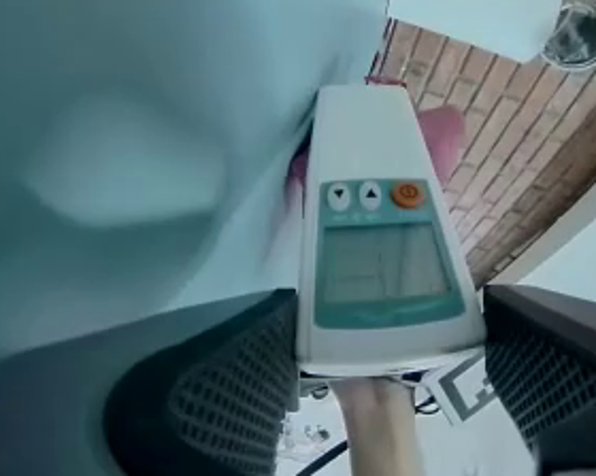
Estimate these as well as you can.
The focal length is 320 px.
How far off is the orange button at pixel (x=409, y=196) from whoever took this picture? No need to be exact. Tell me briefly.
That's 10 centimetres.
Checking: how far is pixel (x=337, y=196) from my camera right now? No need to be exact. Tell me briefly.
Maybe 11 centimetres.
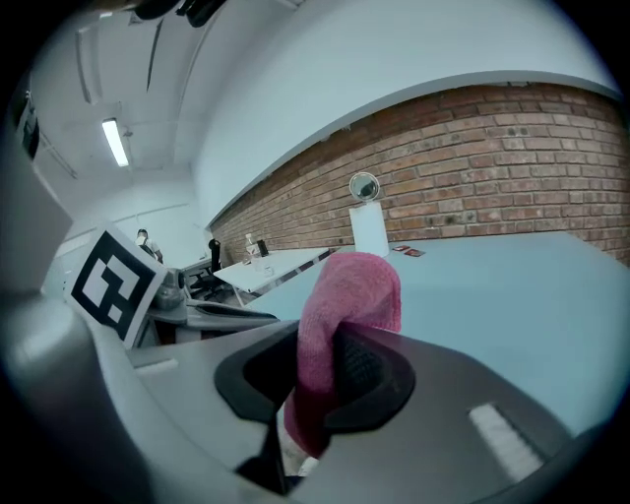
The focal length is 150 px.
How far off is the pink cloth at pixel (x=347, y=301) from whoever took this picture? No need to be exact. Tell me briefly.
That's 9 centimetres.
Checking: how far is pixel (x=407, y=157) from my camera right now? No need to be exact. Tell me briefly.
Maybe 57 centimetres.
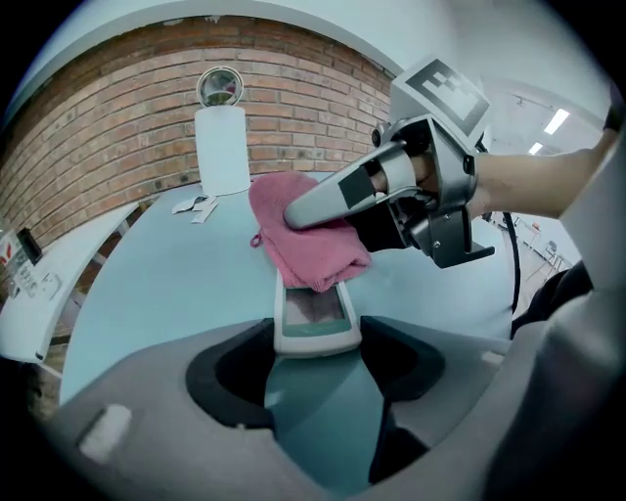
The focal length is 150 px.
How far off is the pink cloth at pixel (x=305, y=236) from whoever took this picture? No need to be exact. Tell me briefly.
That's 13 centimetres.
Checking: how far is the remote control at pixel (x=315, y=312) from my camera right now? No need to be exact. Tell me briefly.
Maybe 9 centimetres.
